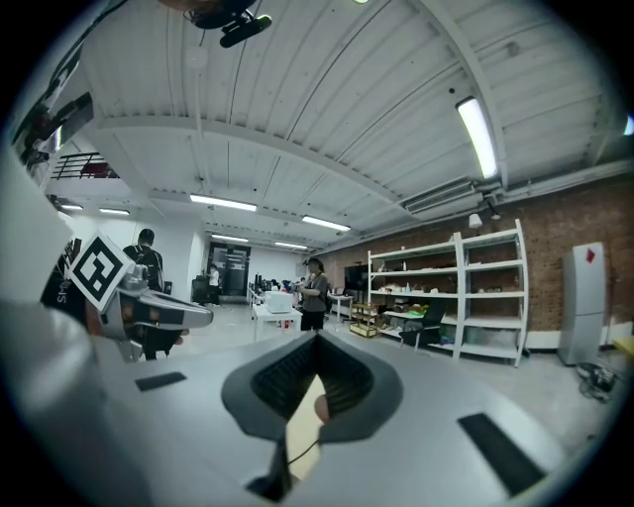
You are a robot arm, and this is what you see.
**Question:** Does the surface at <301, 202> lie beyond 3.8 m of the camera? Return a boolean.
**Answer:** False

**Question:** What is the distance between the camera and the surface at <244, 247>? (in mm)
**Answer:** 5323

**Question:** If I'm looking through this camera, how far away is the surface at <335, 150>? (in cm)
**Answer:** 167.8

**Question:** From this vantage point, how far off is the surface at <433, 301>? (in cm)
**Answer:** 194.6

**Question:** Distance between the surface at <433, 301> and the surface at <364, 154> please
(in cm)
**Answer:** 239.6

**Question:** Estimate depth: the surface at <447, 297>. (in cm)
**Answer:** 188.6

